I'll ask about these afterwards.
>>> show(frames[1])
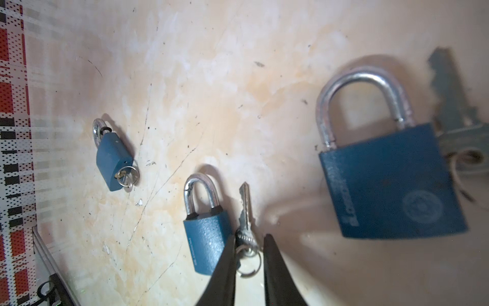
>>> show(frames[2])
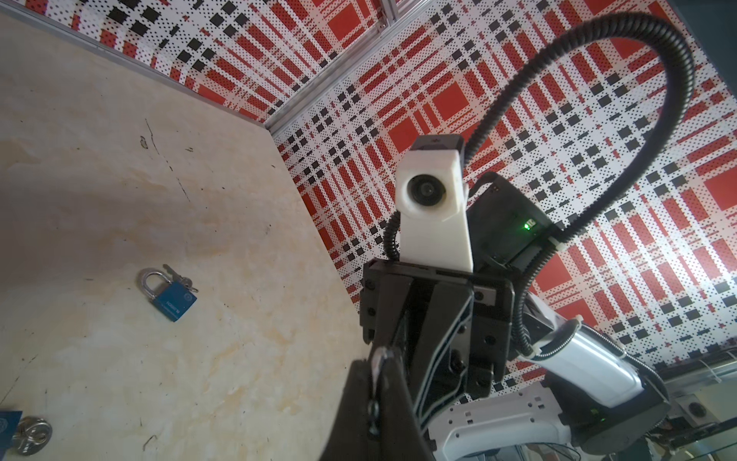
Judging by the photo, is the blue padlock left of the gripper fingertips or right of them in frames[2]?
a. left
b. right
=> a.
